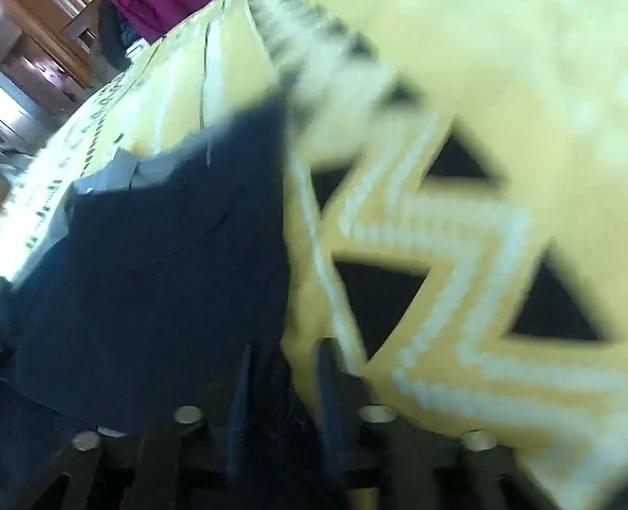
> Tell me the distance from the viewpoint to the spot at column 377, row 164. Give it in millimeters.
155
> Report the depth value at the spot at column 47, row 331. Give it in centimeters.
21.1
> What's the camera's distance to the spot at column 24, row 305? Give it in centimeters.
26.6
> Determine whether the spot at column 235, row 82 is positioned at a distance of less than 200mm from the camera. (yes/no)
no
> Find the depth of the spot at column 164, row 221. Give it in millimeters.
205
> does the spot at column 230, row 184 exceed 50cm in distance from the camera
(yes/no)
no
